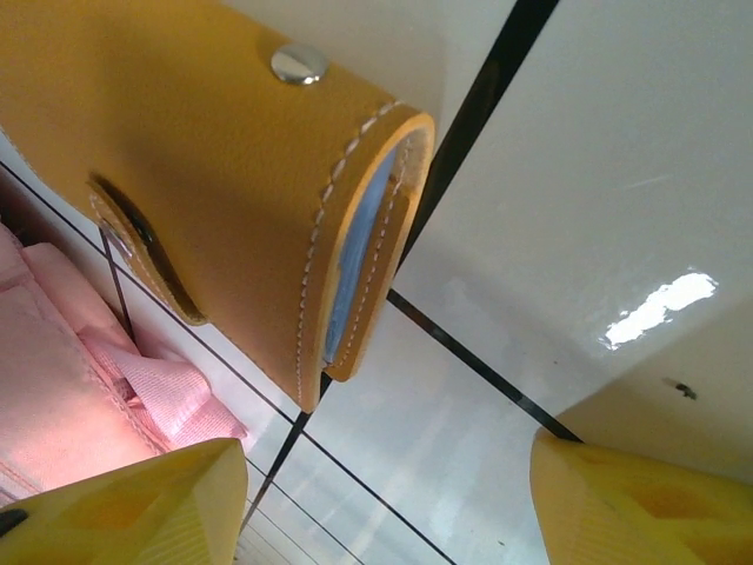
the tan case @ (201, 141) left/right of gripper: left
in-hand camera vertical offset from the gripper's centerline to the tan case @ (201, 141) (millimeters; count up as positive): +62
